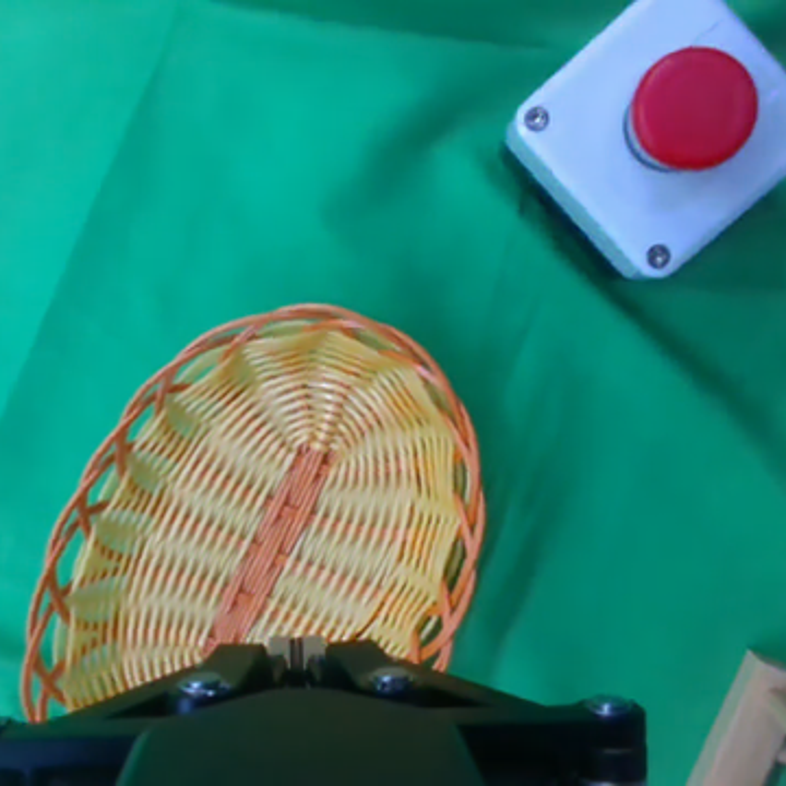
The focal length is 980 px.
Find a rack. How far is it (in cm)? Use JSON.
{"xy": [756, 732], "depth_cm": 37.7}
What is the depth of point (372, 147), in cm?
38.1
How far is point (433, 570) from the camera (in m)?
0.367
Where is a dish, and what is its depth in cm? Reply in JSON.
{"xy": [263, 503], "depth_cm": 38.6}
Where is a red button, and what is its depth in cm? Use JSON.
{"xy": [667, 132], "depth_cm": 28.2}
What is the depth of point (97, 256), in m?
0.393
